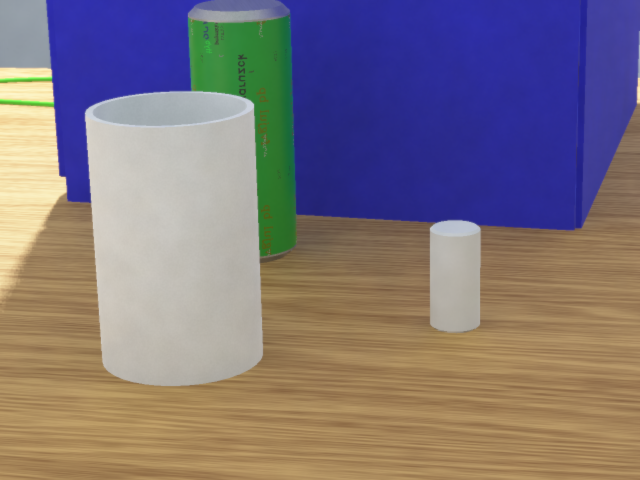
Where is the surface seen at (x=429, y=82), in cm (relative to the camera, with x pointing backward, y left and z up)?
(-87.1, -6.1, 8.8)

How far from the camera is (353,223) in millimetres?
897

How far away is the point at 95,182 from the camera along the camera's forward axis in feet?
2.171

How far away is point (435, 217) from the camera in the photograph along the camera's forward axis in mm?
893

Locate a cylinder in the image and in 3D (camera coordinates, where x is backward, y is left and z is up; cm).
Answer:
(455, 276), at (-71.3, -6.2, -1.7)

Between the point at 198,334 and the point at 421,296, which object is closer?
the point at 198,334

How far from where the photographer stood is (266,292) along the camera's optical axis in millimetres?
784

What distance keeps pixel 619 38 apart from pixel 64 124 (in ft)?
1.190

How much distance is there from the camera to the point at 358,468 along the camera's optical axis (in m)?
0.587

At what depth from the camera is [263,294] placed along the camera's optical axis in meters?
0.781

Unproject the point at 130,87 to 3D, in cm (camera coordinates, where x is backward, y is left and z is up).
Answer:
(-92.3, 11.2, 9.0)

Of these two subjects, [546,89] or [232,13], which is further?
[546,89]

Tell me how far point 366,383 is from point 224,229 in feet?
0.293

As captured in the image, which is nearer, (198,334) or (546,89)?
(198,334)

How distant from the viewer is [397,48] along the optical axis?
2.857 feet

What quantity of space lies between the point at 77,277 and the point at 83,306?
47mm

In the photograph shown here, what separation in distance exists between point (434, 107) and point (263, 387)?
26.5cm

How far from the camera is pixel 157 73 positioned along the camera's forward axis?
916 mm
